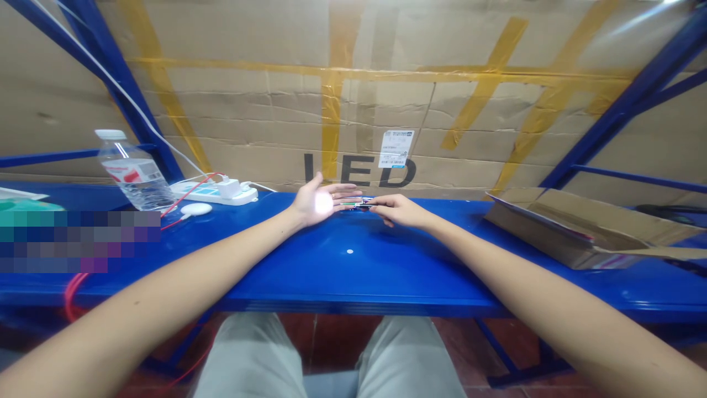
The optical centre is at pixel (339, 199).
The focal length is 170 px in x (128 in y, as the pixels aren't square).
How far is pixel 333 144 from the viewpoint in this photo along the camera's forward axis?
47.3cm

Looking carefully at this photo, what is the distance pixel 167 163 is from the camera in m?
0.492

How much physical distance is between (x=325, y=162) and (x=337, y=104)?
186mm

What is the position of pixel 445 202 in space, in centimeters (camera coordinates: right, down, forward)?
(35.0, 1.2, 57.4)

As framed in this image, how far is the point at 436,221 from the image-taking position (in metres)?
0.287

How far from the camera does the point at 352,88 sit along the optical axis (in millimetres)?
393

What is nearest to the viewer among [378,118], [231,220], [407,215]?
[407,215]

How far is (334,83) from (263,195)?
16.44 inches

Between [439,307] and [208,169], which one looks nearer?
[439,307]

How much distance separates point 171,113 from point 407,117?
568 millimetres

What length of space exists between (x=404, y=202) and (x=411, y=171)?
0.262m

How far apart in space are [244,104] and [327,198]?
35.6 cm

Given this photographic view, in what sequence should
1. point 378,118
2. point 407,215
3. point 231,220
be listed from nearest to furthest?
1. point 407,215
2. point 378,118
3. point 231,220

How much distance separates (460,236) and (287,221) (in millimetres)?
274

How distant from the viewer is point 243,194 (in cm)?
47.4

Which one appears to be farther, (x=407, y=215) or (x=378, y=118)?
(x=378, y=118)

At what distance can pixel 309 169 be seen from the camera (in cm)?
52.7

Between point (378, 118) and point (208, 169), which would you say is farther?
point (208, 169)

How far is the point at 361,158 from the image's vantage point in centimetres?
49.8

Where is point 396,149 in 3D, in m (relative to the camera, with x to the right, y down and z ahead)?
(0.157, -0.179, 0.475)

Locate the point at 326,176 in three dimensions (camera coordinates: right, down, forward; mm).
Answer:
(-39, -96, 537)

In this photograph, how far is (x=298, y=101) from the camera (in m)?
0.407

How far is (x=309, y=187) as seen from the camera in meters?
0.315
